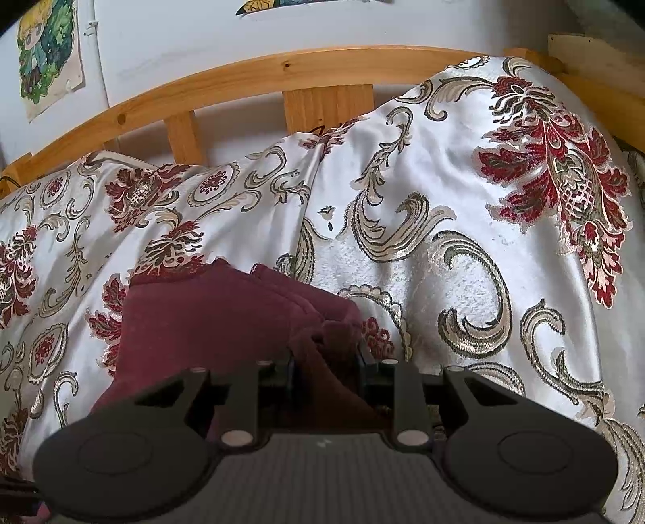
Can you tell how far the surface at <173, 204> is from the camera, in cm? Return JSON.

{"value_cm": 33.3}

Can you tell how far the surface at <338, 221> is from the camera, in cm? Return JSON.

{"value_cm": 23.1}

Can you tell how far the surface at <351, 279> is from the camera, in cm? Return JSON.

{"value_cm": 20.3}

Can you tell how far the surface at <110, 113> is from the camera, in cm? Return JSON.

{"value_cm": 34.8}

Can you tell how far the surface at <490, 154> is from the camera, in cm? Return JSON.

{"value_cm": 17.4}

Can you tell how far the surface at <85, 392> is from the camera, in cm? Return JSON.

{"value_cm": 19.5}

